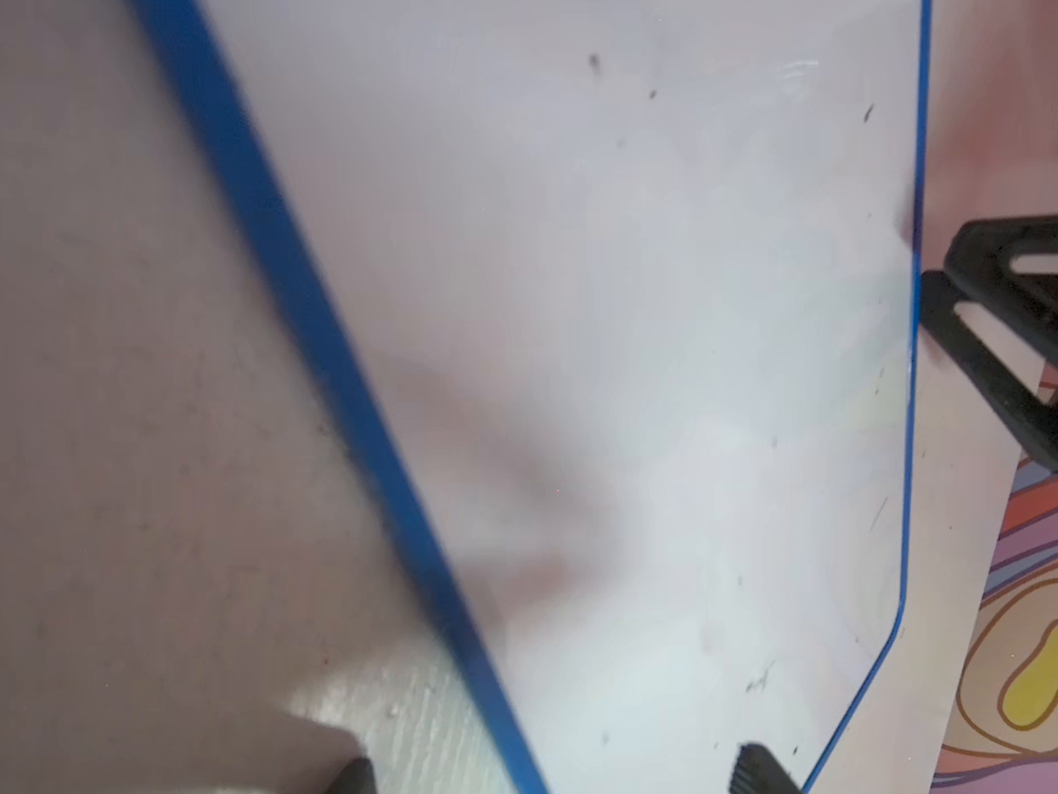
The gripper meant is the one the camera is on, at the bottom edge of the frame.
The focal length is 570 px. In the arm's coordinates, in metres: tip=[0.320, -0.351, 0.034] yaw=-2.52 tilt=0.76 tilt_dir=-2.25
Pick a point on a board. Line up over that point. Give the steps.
Board: at (644, 363)
Going straight down, the gripper lands at: (461, 727)
Gap right in the image ≈ 0.046 m
Gap up in the image ≈ 0.061 m
Image right, in the arm's axes = (cos(yaw), sin(yaw)) = (cos(-2.52), sin(-2.52)) = (-0.813, -0.582)
Image up, in the arm's axes = (-sin(yaw), cos(yaw)) = (0.582, -0.813)
Move = gap right × image right + gap up × image up = 0.046 × (-0.813, -0.582) + 0.061 × (0.582, -0.813) = (-0.002, -0.076) m
Goal = tip + move = (0.320, -0.351) + (-0.002, -0.076) = (0.318, -0.427) m
Length of the move = √((-0.002)² + (-0.076)²) = 0.076 m
Lined up to begin with (within 0.02 m)? 0.076 ≥ 0.02, so no
